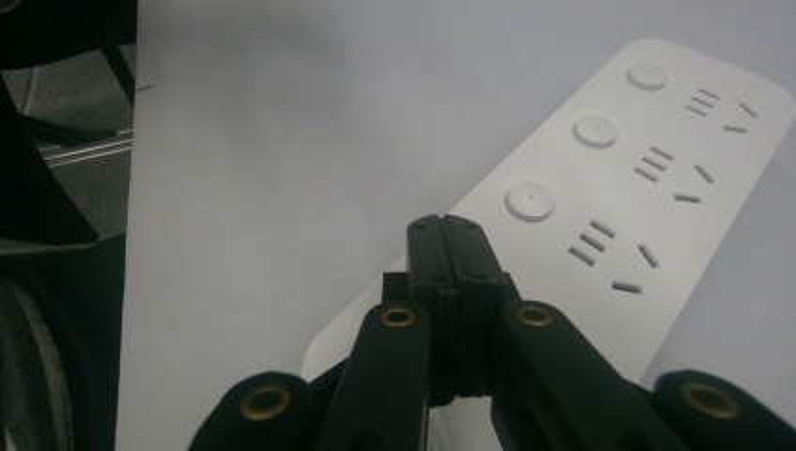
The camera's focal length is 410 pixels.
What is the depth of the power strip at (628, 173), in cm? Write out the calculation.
Real size ≈ 6.9 cm
Edges: (553, 114), (718, 244)
Size in the image = √((718 - 553)² + (244 - 114)²) = 210 px
Depth = focal length · real size / size in the image = 410 · 6.9 / 210 = 13.5 cm
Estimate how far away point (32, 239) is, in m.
0.356
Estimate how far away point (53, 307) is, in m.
0.219
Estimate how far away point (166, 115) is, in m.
0.206
